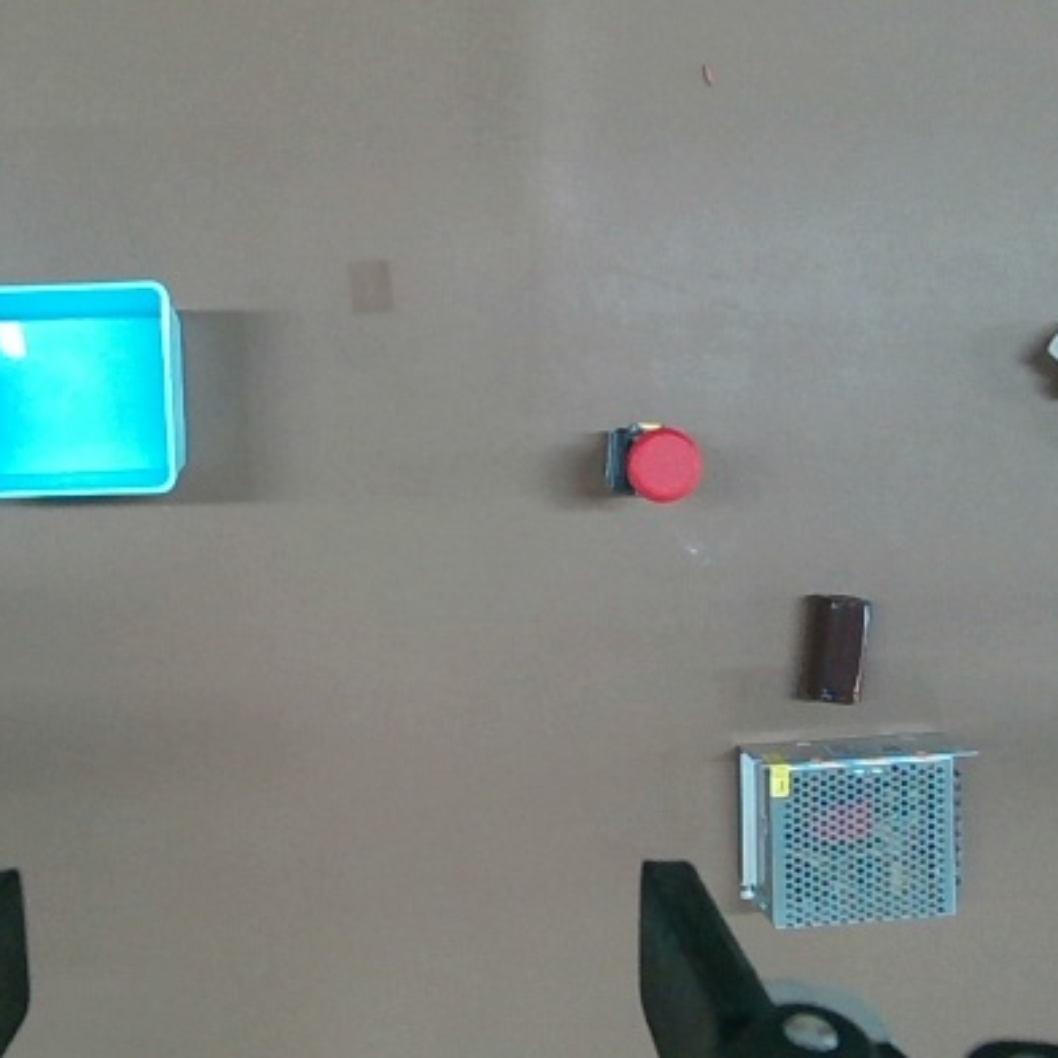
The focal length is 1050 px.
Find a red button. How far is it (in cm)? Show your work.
Pixel: (660, 464)
Edges: (625, 465), (701, 465)
Apparent span = 701 - 625 = 76 px
True span ~ 4.0 cm
Depth = focal length * true span / apparent span = 1050 * 4.0 / 76 = 55.3 cm
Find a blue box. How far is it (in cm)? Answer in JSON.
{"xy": [28, 391], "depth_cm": 60.0}
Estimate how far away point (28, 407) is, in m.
0.601
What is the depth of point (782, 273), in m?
0.613
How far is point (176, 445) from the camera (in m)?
0.558
